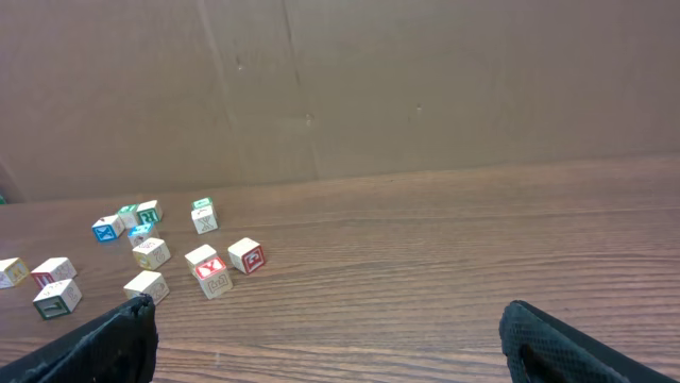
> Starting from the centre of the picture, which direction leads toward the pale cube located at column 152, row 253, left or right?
Left.
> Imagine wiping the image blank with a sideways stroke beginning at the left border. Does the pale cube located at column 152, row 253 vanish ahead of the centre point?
Yes.
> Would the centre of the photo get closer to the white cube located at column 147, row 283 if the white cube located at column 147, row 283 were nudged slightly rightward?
Yes.
